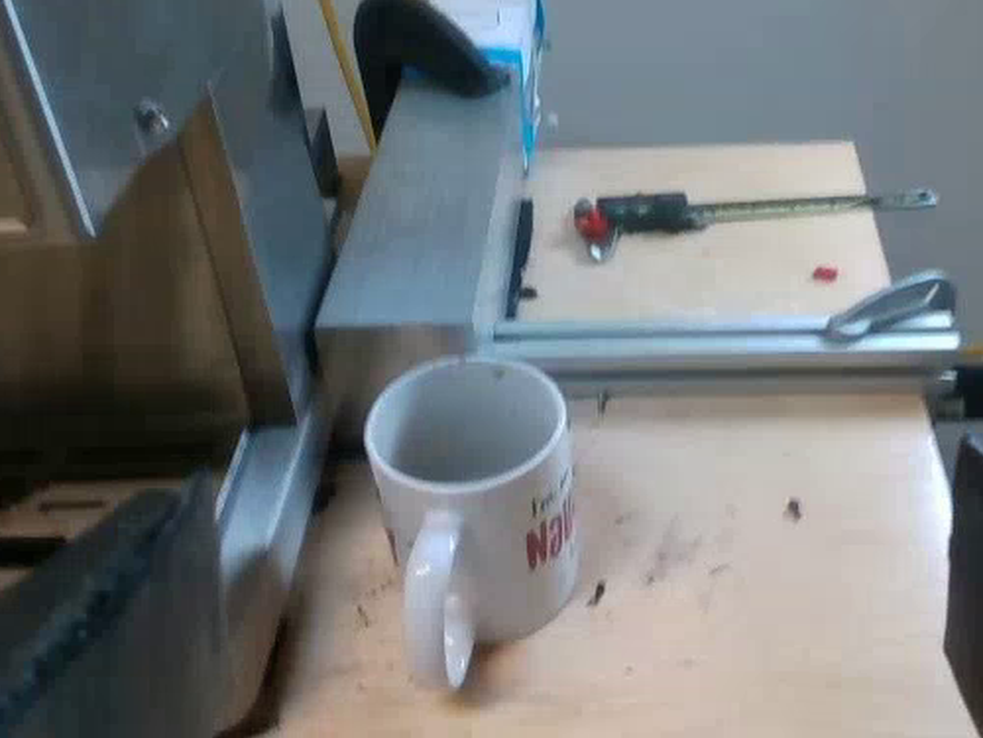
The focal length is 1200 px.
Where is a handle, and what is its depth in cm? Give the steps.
Location: (437, 611)
Opposite edges: (439, 512), (439, 685)
Span in pixels = 685 - 512 = 173 px
Real span ≈ 6.4 cm
Distance = focal length × real span / span in pixels = 1200 × 6.4 / 173 = 44.4 cm
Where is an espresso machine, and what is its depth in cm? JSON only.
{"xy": [132, 219], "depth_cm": 50.4}
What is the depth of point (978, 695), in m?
0.103
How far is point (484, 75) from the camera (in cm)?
79.8
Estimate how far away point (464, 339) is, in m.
0.577
